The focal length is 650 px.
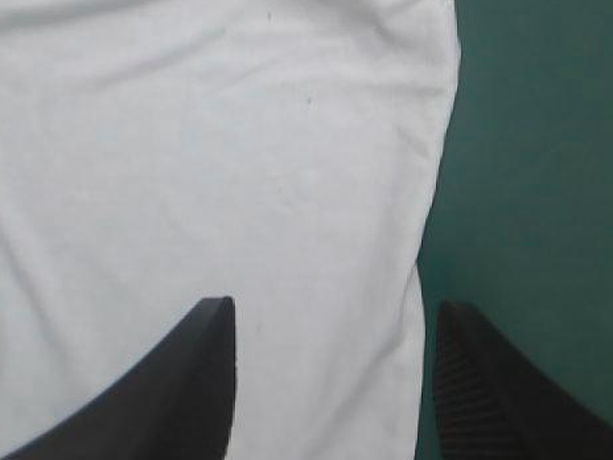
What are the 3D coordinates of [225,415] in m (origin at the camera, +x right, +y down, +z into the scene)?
(-0.014, 0.032, 0.117)

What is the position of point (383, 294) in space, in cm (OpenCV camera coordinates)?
(3.8, 3.1, 32.0)

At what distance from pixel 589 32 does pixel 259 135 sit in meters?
0.173

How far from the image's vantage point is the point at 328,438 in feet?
1.035

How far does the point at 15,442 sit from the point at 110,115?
0.170 metres

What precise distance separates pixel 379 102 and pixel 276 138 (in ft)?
0.182

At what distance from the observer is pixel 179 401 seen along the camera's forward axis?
8.7 centimetres

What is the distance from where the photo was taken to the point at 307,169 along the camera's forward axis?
326 millimetres

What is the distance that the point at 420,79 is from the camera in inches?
12.77

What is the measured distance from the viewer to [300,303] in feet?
1.048

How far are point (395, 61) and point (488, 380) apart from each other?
26.0cm

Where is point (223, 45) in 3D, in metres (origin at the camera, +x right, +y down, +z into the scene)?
(-0.044, -0.098, 0.342)

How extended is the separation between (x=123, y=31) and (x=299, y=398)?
212mm

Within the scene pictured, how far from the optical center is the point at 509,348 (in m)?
0.101

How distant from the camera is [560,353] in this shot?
31.2 cm

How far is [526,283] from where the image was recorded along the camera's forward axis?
315mm

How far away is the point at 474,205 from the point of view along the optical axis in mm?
320

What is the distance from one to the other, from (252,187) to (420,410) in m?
0.135
